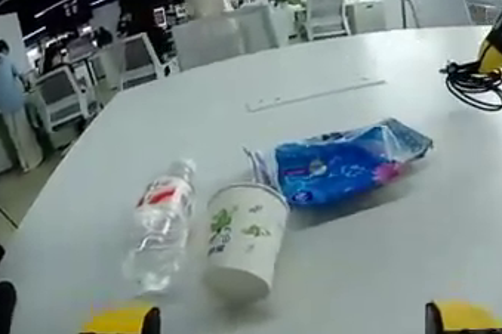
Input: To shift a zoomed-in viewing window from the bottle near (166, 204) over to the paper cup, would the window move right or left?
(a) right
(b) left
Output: (a) right
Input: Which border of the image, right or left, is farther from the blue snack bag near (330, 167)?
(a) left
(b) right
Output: (a) left
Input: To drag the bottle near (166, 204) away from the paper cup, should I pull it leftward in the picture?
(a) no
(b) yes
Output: (b) yes
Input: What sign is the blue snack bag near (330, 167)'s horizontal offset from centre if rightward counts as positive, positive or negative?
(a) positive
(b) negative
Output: (a) positive
